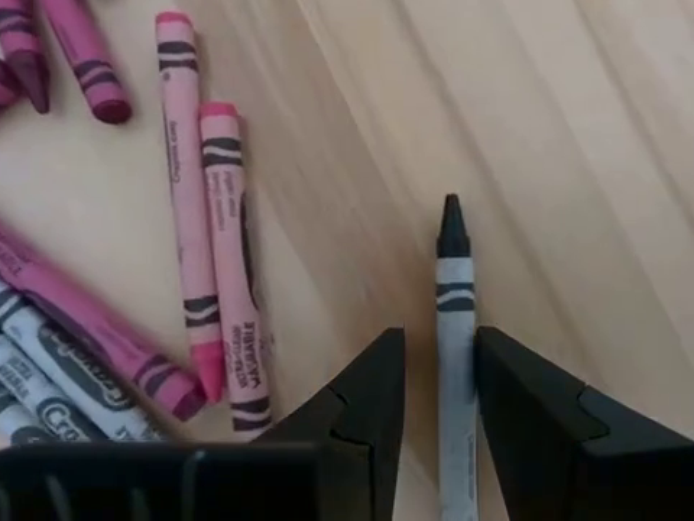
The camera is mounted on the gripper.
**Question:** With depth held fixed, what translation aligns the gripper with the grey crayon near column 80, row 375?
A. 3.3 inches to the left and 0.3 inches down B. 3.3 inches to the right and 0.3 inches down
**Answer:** A

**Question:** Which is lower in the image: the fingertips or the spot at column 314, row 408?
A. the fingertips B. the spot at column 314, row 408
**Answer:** B

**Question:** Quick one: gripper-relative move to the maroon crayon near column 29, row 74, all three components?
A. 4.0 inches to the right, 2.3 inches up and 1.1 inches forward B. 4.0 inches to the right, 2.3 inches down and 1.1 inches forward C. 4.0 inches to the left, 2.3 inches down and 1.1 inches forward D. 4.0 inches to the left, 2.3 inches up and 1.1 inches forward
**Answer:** D

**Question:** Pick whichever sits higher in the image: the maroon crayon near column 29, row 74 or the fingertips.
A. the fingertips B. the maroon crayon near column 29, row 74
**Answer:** B

